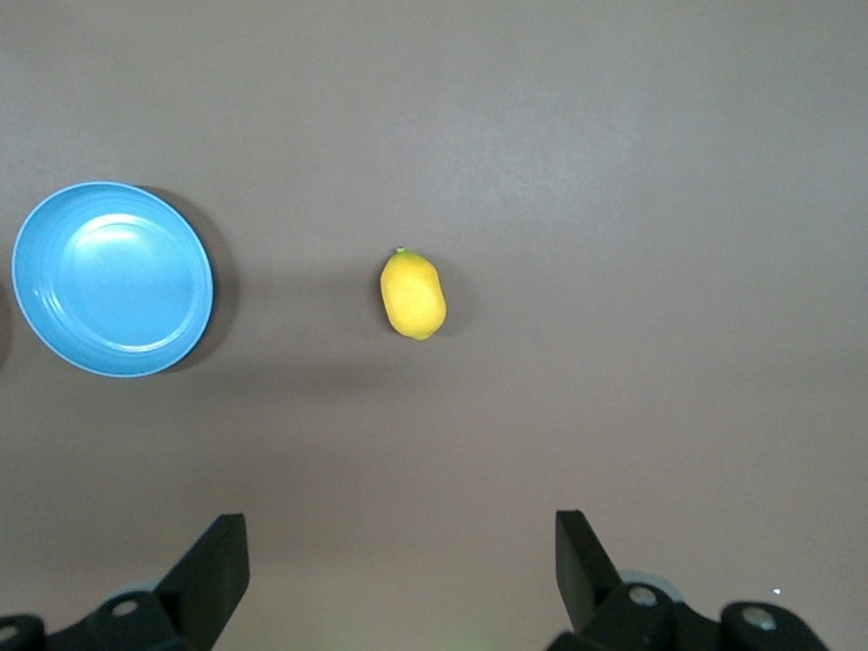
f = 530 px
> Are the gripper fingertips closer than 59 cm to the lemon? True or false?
True
